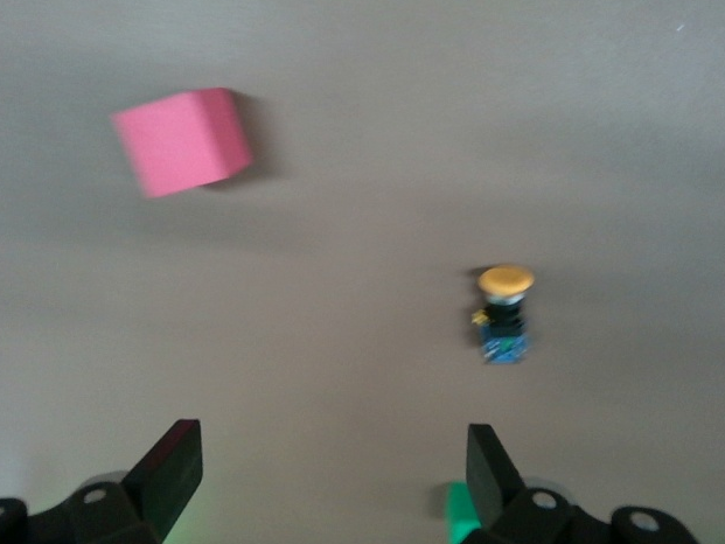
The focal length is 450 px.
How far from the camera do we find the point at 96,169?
14.81 inches

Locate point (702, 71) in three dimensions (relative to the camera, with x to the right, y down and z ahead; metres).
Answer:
(0.235, -0.139, 0.312)

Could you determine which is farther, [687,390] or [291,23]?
[687,390]

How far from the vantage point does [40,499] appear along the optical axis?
55.3 centimetres

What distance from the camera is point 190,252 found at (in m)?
0.400

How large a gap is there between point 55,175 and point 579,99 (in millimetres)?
423

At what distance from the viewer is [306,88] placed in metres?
0.337

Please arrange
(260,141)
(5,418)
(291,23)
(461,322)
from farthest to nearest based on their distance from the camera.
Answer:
1. (5,418)
2. (461,322)
3. (260,141)
4. (291,23)

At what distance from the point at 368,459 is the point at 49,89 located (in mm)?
445

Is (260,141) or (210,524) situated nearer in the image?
(260,141)

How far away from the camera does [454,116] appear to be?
1.106 ft

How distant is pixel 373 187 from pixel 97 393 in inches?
14.49

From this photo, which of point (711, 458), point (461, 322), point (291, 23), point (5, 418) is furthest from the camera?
point (5, 418)

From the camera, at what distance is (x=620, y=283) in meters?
0.379

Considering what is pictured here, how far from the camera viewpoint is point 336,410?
459 millimetres

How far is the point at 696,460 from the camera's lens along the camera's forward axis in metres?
0.449

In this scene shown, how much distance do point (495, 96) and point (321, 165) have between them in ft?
0.458

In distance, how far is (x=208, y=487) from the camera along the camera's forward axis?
1.710 ft

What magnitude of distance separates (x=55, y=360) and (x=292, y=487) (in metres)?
0.286

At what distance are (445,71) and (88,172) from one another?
300 mm

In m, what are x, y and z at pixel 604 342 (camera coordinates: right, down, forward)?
(0.217, 0.064, 0.403)

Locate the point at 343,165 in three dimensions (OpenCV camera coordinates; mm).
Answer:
(-15, -84, 358)

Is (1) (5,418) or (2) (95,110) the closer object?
(2) (95,110)
